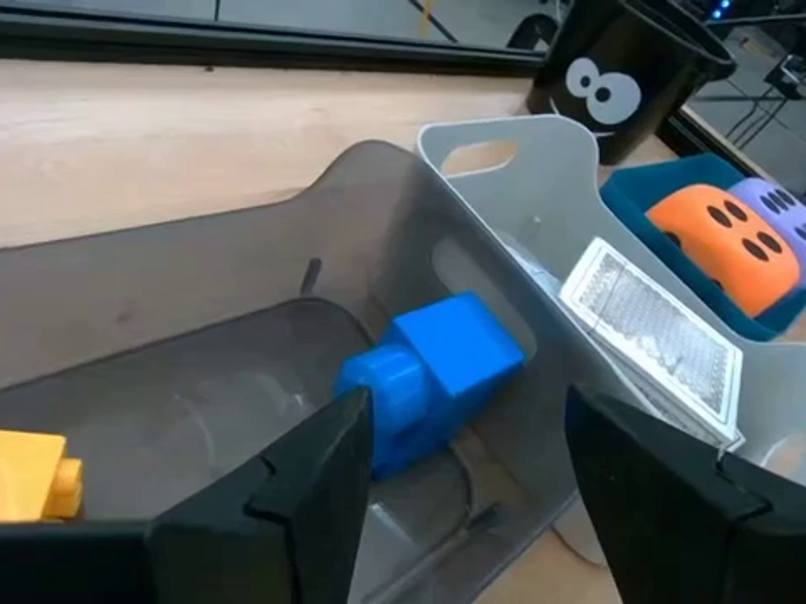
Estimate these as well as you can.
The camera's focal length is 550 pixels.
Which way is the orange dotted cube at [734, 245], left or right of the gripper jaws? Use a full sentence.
With respect to the fingers, the orange dotted cube at [734, 245] is located on the right.

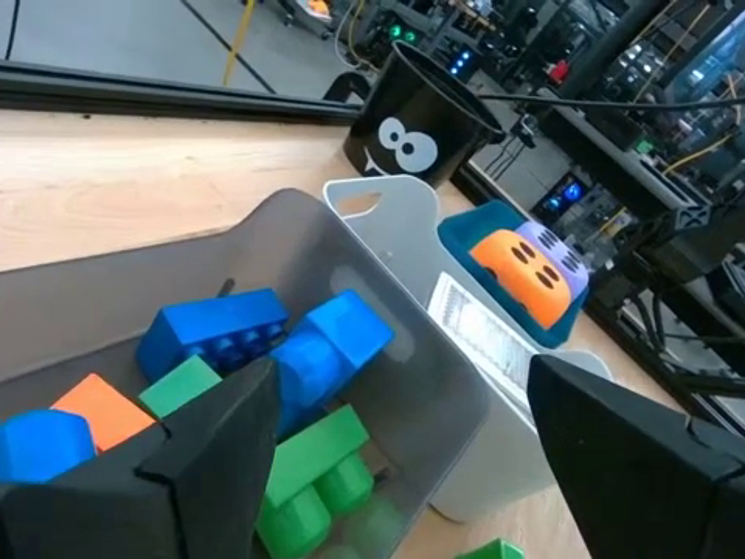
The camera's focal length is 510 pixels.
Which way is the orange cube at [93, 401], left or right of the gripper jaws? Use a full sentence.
With respect to the fingers, the orange cube at [93, 401] is located on the left.

